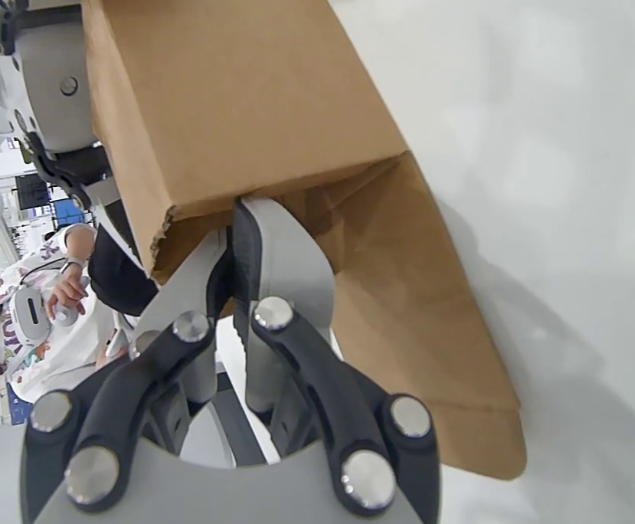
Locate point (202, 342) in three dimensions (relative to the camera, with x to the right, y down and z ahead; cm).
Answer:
(-2.7, 1.8, 8.3)

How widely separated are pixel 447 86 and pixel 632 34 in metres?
0.041

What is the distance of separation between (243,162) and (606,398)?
0.109 metres

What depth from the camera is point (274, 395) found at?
0.088m

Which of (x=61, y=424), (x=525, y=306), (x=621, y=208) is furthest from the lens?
(x=525, y=306)

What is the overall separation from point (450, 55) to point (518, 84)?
2.0cm

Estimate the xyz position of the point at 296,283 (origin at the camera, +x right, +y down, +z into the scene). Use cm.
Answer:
(-0.6, 0.5, 9.2)

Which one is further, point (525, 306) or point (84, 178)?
point (84, 178)

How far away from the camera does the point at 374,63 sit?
4.67 inches

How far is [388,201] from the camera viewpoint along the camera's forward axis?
5.17 inches

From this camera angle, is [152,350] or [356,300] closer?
[152,350]

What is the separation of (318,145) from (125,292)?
652mm

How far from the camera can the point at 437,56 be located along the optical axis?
10.2 cm

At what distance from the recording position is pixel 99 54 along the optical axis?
9.8 centimetres

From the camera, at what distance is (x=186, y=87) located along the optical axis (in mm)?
94

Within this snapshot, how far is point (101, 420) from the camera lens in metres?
0.062

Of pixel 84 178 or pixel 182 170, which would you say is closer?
pixel 182 170

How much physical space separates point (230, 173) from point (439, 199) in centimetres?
6.5

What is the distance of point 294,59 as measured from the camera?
4.39 inches

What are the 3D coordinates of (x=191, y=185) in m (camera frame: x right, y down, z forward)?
(-0.033, -0.020, 0.091)

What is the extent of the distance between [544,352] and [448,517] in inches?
4.00

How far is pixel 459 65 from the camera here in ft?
0.322

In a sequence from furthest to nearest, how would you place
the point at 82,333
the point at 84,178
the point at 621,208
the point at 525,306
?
the point at 82,333 > the point at 84,178 > the point at 525,306 > the point at 621,208
